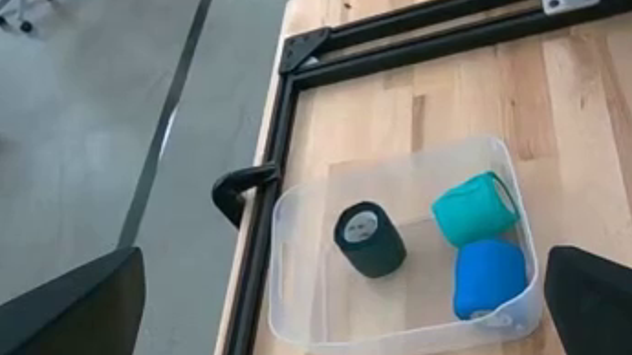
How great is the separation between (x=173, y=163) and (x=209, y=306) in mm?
624

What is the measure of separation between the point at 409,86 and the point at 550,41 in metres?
0.142

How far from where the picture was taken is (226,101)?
216.2 cm

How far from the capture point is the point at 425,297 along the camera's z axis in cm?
47.8

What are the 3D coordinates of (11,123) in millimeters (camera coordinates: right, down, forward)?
(-1458, -259, 2772)

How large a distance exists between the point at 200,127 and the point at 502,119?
1704mm

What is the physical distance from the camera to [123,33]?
9.111 feet

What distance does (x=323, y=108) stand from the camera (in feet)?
2.181

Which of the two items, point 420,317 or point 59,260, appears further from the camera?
point 59,260

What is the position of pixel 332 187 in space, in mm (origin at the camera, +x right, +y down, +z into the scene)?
(15, 9, 575)

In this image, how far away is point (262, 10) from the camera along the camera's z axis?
2.380m

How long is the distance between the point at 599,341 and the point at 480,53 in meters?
0.551

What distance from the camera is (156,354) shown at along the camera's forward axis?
1667 mm

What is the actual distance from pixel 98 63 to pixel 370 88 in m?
2.383

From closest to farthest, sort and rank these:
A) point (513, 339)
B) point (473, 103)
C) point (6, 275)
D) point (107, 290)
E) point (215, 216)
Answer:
1. point (107, 290)
2. point (513, 339)
3. point (473, 103)
4. point (215, 216)
5. point (6, 275)

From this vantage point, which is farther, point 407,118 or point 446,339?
point 407,118

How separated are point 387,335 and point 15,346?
38.5 cm

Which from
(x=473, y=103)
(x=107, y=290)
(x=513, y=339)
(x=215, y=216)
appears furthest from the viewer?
(x=215, y=216)

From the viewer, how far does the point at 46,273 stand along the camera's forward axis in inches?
81.19

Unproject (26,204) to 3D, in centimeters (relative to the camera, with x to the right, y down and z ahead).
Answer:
(-117.3, 10.7, 235.5)

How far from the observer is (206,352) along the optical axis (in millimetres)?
1601

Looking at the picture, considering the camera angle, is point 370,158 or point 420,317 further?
point 370,158

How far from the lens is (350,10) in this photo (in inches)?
29.20
